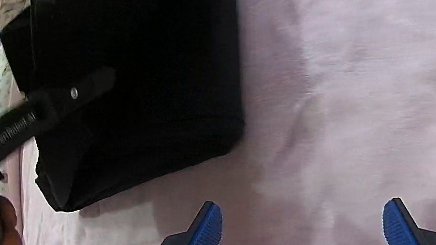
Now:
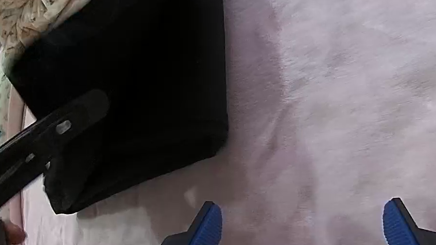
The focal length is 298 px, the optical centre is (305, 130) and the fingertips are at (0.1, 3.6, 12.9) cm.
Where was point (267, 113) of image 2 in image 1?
[285, 109]
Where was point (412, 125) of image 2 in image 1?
out of view
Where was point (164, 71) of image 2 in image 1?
[175, 63]
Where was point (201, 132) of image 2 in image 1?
[212, 127]
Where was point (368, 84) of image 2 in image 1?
[392, 81]
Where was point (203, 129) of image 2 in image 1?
[214, 124]
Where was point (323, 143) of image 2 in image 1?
[345, 140]
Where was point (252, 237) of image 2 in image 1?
[269, 238]
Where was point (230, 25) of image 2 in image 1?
[244, 18]
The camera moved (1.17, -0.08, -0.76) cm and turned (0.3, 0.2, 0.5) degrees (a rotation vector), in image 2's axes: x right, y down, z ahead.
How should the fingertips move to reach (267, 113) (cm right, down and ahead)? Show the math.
Same point in image 1: (285, 109)
Lens distortion: small
With the camera's turn undone = (285, 109) rotated by (-0.3, -0.2, -0.5) degrees = (284, 111)
Parallax in x = 284 - 267 = 17 px
Pixels from centre = 284 - 305 = -21 px
Depth = (focal length * move right - pixels from centre * move ahead) / parallax = (298 * 1.17 - (-21) * (-0.76)) / 17 = (348.66 - 15.96) / 17 = 332.7 / 17 = 19.6 cm
Right of the camera = (x - centre x) * depth / focal length = (267 - 305) * 19.6 / 298 = -2.5 cm
Down from the camera = (y - centre y) * depth / focal length = (113 - 130) * 19.6 / 298 = -1.1 cm
Offset = (right, down, depth) - fingertips = (-2.5, -1.1, 19.6) - (0.1, 3.6, 12.9) = (-2.6, -4.7, 6.7) cm
Would closing now pinch that exact spot? no
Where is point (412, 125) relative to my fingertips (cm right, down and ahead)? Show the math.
Same point in image 1: out of view, so can't triangulate
Estimated depth ≈ 15.6 cm
Right of the camera ≈ 5.8 cm
Down from the camera ≈ -0.3 cm
Offset = (right, down, depth) - fingertips = (5.8, -0.3, 15.6) - (0.1, 3.6, 12.9) = (5.7, -3.9, 2.7) cm
Would closing now pinch that exact spot? no
